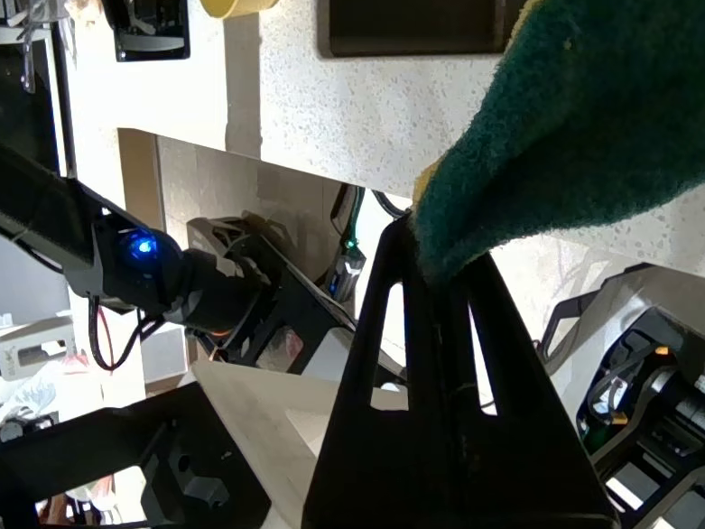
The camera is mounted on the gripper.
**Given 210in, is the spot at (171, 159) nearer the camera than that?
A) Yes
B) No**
A)

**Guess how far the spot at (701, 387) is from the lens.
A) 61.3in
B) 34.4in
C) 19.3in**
B)

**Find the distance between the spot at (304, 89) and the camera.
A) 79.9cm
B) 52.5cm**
B)

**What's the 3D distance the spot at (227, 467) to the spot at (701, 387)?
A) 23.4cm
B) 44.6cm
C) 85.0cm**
C)

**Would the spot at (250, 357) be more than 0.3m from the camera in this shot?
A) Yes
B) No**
A)

